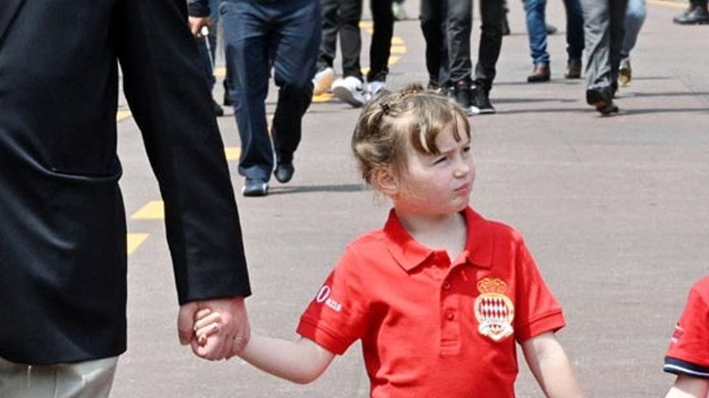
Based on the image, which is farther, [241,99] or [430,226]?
[241,99]

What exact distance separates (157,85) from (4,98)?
0.27 m

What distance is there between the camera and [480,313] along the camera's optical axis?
3.92 meters

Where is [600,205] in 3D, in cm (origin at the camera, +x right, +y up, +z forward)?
(110, -3, 1062)

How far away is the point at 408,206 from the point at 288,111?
7.30 meters

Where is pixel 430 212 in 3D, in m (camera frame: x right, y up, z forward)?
(0.13, -0.02, 4.01)

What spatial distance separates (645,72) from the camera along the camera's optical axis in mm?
17388

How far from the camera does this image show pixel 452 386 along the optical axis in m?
3.88

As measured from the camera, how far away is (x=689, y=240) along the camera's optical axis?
9619mm

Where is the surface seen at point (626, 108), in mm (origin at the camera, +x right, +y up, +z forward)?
(1699, 568, 14842)

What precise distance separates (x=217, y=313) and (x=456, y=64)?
10.1 m

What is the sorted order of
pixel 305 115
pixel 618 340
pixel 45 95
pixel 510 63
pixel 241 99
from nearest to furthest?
pixel 45 95
pixel 618 340
pixel 241 99
pixel 305 115
pixel 510 63

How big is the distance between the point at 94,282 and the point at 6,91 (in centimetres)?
35

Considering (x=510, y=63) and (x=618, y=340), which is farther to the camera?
(x=510, y=63)

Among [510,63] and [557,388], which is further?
[510,63]

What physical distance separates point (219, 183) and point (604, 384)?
3276 millimetres

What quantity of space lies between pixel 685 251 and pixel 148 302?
2240 millimetres

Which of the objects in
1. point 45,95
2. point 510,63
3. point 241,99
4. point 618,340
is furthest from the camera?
point 510,63

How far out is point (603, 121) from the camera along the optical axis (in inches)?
557

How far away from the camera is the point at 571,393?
12.9 ft

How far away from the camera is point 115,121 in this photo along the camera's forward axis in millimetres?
3692

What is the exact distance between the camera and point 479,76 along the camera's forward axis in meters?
14.3

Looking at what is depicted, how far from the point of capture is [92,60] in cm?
369
